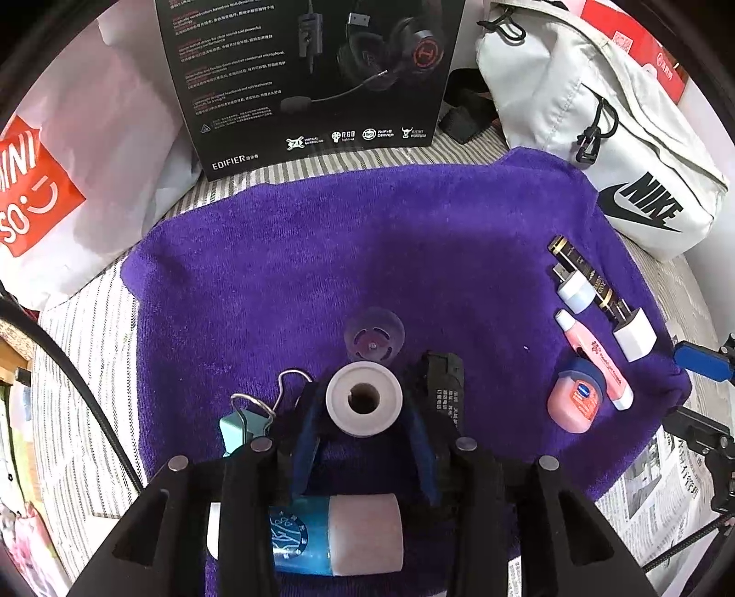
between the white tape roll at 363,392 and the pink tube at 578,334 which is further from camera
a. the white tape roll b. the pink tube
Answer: b. the pink tube
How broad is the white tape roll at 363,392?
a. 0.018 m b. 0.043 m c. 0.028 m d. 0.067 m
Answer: c. 0.028 m
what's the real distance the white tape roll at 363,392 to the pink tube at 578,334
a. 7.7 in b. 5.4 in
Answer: b. 5.4 in
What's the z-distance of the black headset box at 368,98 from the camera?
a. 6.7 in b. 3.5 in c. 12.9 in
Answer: a. 6.7 in
